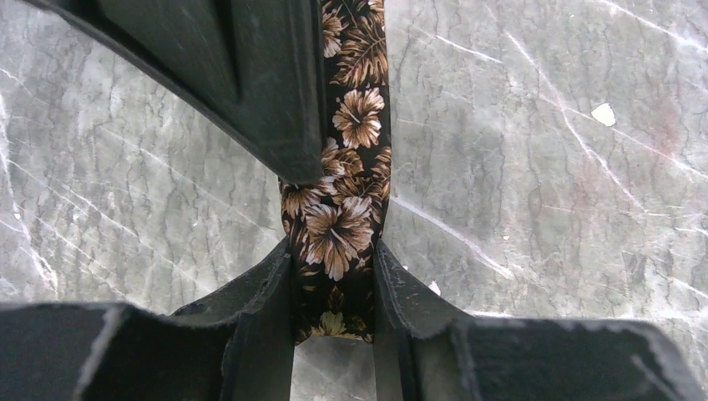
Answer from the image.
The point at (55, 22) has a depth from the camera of 7 inches.
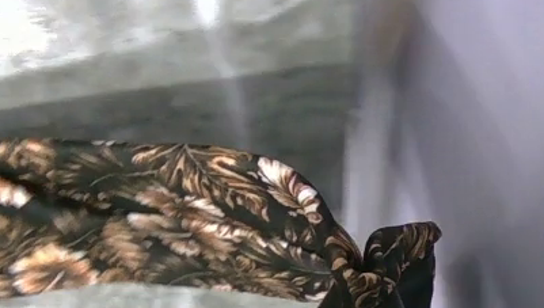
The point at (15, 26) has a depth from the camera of 6 inches.
